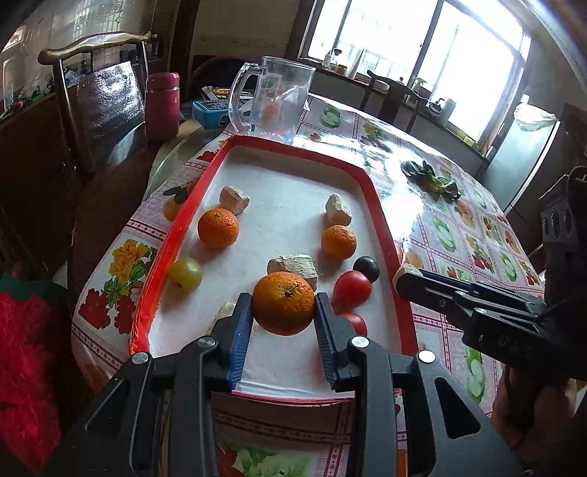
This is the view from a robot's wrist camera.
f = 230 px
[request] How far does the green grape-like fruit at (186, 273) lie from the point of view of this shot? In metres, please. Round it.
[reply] That's 0.15 m.
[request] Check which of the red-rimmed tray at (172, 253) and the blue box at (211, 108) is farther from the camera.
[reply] I'd go with the blue box.
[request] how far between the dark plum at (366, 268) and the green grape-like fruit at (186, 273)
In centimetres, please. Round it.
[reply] 15 cm or so.
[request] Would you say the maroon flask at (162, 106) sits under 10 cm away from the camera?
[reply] nope
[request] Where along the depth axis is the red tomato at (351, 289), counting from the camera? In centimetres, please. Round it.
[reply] 17 cm from the camera.
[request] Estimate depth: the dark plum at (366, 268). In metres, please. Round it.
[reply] Its depth is about 0.20 m.
